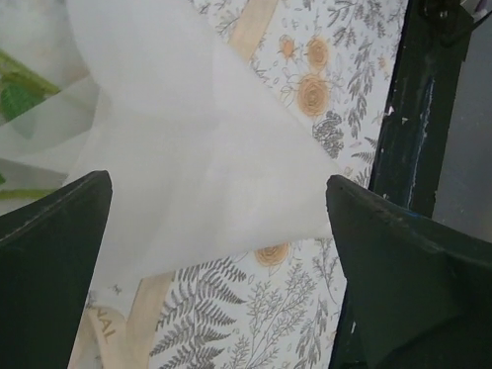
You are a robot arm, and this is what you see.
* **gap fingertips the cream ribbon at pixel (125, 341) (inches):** 8.2
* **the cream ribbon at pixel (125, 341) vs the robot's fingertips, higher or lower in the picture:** lower
